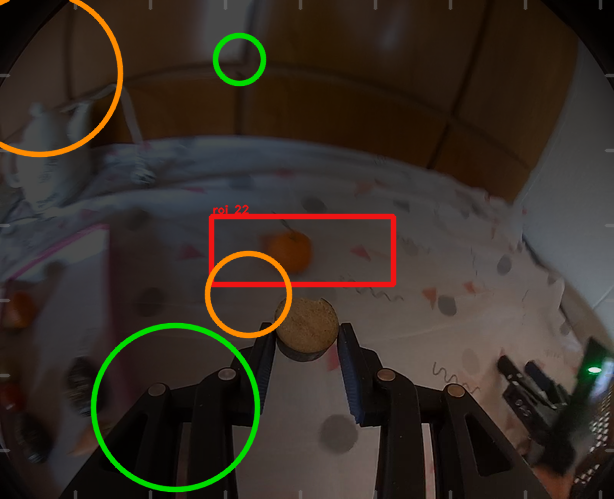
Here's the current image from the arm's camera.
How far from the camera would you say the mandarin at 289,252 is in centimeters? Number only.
21
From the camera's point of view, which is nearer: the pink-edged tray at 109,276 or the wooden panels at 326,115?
pink-edged tray
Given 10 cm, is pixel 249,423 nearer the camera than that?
Yes.
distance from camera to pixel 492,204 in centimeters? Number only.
39
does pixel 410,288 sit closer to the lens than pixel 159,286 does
No.
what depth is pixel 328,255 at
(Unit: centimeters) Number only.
25
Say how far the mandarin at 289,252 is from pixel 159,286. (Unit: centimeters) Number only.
12
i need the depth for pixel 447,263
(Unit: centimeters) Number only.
28
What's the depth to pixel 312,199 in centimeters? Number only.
29
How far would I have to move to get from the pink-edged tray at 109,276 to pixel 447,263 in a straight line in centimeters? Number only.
39
